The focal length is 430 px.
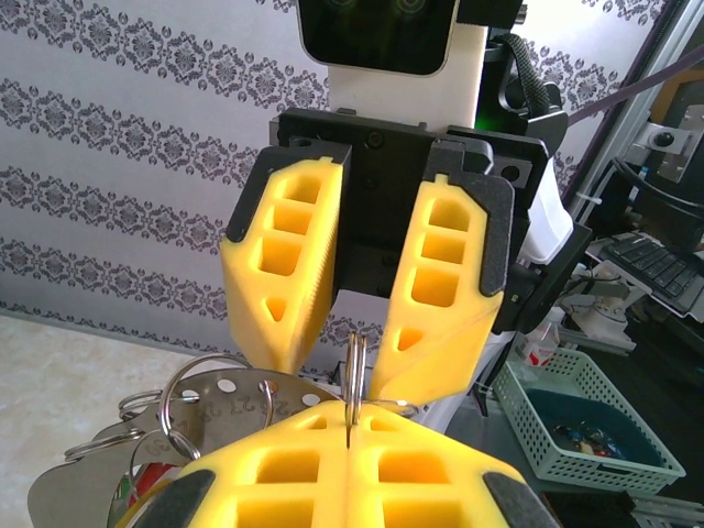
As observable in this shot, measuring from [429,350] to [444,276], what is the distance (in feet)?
0.068

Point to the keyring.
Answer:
(354, 374)

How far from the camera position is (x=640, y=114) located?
2.162 ft

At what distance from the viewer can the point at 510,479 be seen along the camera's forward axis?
0.062 metres

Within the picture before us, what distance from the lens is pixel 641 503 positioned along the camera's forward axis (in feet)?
2.480

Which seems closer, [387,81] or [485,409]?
[387,81]

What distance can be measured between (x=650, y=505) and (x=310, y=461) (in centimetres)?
95.7

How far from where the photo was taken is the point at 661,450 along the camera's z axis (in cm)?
78.5

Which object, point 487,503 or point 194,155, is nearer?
point 487,503

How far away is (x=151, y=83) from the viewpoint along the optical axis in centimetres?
64.0

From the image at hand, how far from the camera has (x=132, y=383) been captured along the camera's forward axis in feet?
2.245

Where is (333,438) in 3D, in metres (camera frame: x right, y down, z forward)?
(-0.002, 0.030, 0.075)

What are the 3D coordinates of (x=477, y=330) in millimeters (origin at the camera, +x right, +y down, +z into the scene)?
(32, 15, 105)

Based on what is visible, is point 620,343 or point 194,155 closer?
point 194,155

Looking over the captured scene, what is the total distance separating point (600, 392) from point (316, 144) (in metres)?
1.047

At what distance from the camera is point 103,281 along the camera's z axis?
78.7 centimetres

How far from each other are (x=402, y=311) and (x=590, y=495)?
2.769 ft

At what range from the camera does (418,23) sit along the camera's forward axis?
0.387 ft
